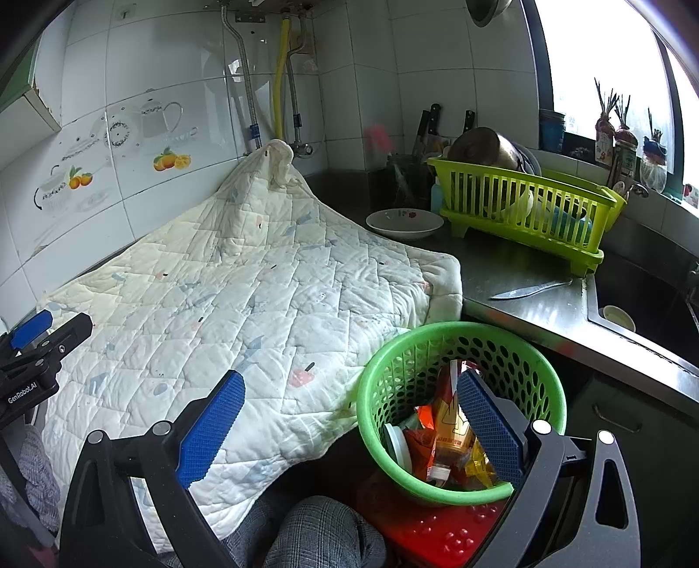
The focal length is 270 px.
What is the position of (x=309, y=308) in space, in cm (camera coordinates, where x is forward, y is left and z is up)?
(38.9, 5.7, -1.6)

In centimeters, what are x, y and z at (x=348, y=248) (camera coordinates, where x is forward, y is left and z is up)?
(53.9, 0.0, 9.9)

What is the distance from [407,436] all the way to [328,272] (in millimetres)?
297

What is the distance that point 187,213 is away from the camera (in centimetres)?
54.7

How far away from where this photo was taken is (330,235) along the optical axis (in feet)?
1.942

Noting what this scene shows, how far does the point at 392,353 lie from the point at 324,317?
0.107m

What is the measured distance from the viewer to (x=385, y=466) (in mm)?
227

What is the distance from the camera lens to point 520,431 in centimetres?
6.4

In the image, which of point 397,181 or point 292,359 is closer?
point 292,359

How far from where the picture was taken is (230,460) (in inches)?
8.63

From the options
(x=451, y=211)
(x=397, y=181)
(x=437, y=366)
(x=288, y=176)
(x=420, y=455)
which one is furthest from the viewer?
(x=397, y=181)

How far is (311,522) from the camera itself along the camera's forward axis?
249 mm

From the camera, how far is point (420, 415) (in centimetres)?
32.9

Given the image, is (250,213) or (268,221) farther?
(268,221)

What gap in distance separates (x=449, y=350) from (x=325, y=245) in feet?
1.089

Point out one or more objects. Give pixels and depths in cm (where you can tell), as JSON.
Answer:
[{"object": "white bowl", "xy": [404, 223], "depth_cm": 65.4}, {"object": "red stool", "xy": [437, 529]}, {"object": "knife", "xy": [529, 291], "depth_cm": 38.4}, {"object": "yellow-green dish rack", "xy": [524, 210], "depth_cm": 43.3}, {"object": "sink", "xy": [634, 306]}, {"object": "round green trash basket", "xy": [393, 376], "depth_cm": 38.5}]

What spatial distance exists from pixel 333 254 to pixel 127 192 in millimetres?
517

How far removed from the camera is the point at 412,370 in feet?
1.345
